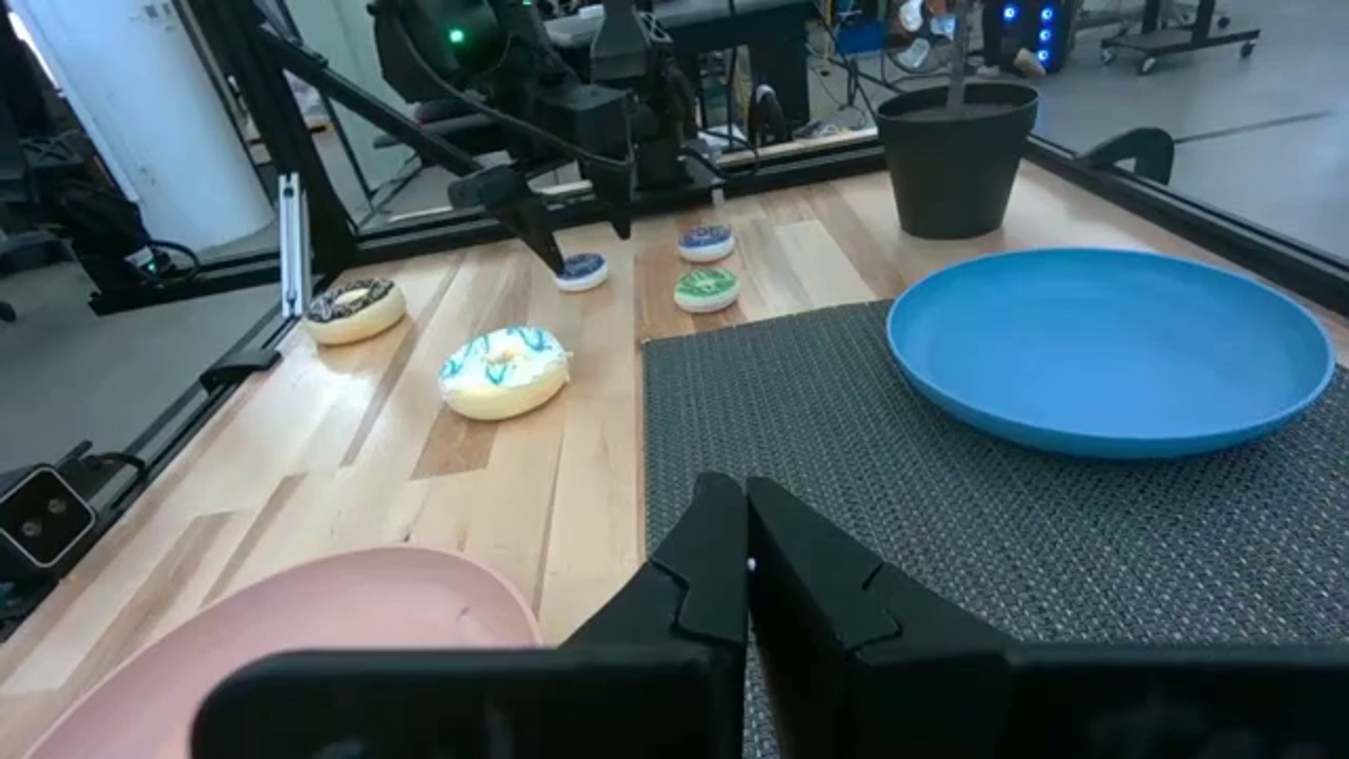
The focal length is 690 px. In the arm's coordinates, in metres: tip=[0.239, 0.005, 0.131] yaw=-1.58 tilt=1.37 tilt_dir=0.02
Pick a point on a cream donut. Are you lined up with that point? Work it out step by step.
Cream donut: pixel (502, 372)
Spot straight below the gripper: below the image
Offset right in the image ≈ -0.135 m
Offset up in the image ≈ 0.285 m
Image right, in the arm's axes = (cos(yaw), sin(yaw)) = (cos(-1.58), sin(-1.58)) = (-0.009, -1.000)
Image up, in the arm's axes = (-sin(yaw), cos(yaw)) = (1.000, -0.009)
Move = offset right * image right + offset up * image up = -0.135 * (-0.009, -1.000) + 0.285 * (1.000, -0.009) = (0.286, 0.132) m
Goal = tip + move = (0.239, 0.005) + (0.286, 0.132) = (0.525, 0.137) m
Distance to move = sqrt(0.286^2 + 0.132^2) = 0.315 m
Lined up (within 0.02 m)? 0.315 >= 0.02, so no
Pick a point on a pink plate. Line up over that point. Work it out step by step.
Pink plate: pixel (382, 597)
Spot straight below the gripper: below the image
Offset right in the image ≈ -0.159 m
Offset up in the image ≈ 0.125 m
Image right, in the arm's axes = (cos(yaw), sin(yaw)) = (cos(-1.58), sin(-1.58)) = (-0.009, -1.000)
Image up, in the arm's axes = (-sin(yaw), cos(yaw)) = (1.000, -0.009)
Move = offset right * image right + offset up * image up = -0.159 * (-0.009, -1.000) + 0.125 * (1.000, -0.009) = (0.126, 0.158) m
Goal = tip + move = (0.239, 0.005) + (0.126, 0.158) = (0.365, 0.163) m
Distance to move = sqrt(0.126^2 + 0.158^2) = 0.202 m
Lined up before moving (within 0.02 m)? 0.202 >= 0.02, so no
